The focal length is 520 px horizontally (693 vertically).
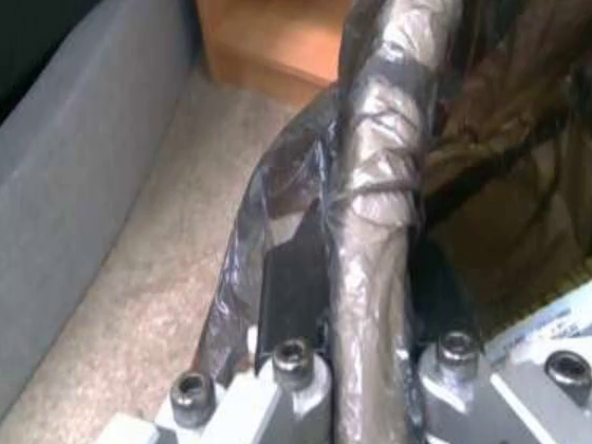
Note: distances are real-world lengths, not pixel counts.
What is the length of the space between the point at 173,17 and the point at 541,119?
0.57 m

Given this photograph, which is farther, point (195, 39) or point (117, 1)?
point (195, 39)

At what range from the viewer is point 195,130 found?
76.0 cm

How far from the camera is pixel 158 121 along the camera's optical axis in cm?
70.7

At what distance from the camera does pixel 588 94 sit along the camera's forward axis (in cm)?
21.3

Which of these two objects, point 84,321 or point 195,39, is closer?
point 84,321

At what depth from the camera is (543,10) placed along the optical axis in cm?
17.4

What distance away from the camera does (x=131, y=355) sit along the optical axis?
1.994 ft

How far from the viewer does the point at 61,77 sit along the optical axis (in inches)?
21.49

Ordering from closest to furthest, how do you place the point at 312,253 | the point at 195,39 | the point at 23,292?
the point at 312,253, the point at 23,292, the point at 195,39

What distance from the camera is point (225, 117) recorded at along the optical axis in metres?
0.77

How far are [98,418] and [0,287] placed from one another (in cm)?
14.9

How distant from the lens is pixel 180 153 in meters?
0.74

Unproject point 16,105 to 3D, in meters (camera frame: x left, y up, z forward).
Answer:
(0.289, 0.091, 0.534)

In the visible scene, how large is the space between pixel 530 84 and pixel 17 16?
47.4 centimetres

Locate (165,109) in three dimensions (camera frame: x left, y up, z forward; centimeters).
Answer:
(18.0, 11.8, 71.8)

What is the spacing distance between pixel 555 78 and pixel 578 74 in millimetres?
11

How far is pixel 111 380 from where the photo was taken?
0.59 meters

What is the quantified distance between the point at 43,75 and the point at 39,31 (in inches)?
1.45

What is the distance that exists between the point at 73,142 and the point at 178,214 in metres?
0.17

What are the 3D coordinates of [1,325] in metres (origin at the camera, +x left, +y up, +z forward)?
(0.304, -0.080, 0.535)

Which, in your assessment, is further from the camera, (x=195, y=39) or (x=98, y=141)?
(x=195, y=39)

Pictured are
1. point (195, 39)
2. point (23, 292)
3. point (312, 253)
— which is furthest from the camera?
point (195, 39)
